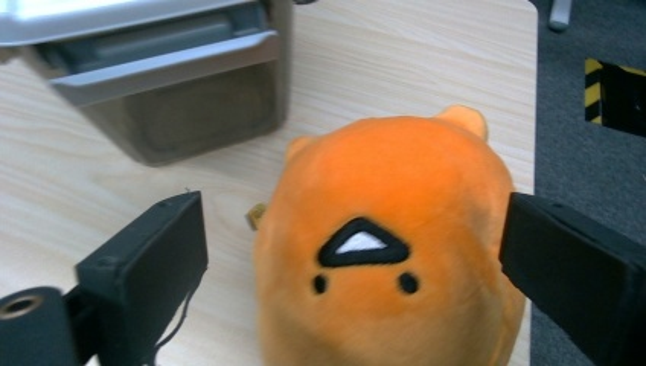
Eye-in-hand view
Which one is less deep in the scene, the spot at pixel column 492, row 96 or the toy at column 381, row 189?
The toy at column 381, row 189

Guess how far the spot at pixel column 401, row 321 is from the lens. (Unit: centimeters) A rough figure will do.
9 cm

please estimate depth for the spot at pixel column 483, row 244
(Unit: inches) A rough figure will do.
4 in

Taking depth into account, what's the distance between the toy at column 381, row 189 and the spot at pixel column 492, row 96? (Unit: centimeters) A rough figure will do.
23 cm

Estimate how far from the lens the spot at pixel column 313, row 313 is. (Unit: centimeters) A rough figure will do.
10 cm

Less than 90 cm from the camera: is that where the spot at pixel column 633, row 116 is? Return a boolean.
False

